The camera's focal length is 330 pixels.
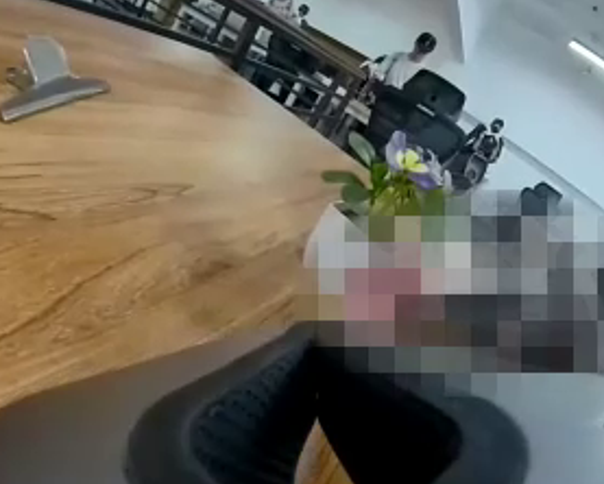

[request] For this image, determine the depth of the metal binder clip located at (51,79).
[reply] 25.6 cm.
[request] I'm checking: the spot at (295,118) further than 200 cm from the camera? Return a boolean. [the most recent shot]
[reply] False
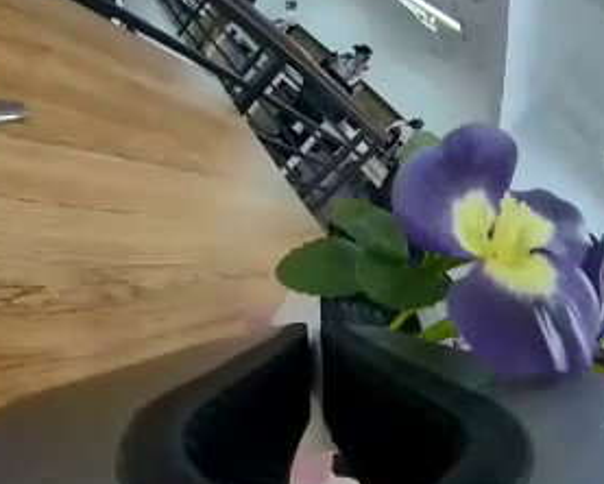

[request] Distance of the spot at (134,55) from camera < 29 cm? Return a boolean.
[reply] False
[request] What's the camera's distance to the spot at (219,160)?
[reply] 55.5 cm.
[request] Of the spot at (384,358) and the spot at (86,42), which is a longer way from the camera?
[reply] The spot at (86,42).
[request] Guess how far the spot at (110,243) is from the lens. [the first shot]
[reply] 19.6 cm.
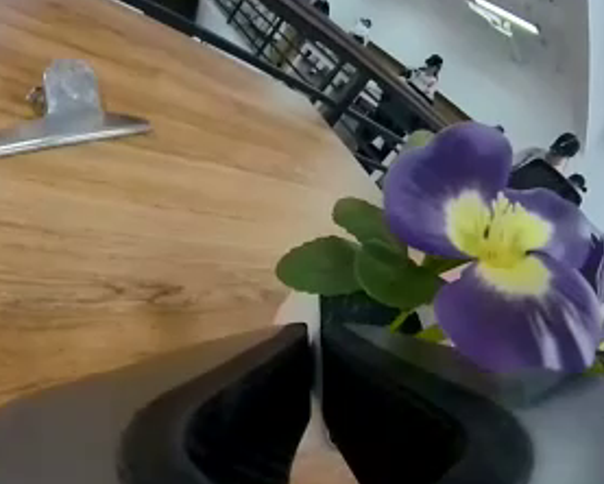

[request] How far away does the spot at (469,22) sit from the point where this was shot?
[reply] 383.7 cm.
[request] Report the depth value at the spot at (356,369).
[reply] 9.4 cm.
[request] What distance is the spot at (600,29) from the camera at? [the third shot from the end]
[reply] 261.8 cm.
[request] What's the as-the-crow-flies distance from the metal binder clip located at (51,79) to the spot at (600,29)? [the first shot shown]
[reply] 515.1 cm.
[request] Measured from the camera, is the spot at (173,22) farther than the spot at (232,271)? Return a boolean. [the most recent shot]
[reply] True
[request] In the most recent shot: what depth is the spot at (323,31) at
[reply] 82.3 cm.
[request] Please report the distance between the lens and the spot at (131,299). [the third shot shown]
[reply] 21.0 cm.
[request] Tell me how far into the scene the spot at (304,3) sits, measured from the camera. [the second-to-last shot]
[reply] 440.4 cm.
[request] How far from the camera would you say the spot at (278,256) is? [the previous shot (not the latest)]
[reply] 50.3 cm.
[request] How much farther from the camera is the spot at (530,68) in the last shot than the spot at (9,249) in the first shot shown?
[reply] 339.4 cm.
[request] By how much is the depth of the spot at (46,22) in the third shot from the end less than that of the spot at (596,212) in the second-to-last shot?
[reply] 306.8 cm.
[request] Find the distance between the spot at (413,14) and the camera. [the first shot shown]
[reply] 384.0 cm.
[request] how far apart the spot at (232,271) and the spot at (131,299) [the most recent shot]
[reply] 9.5 cm.
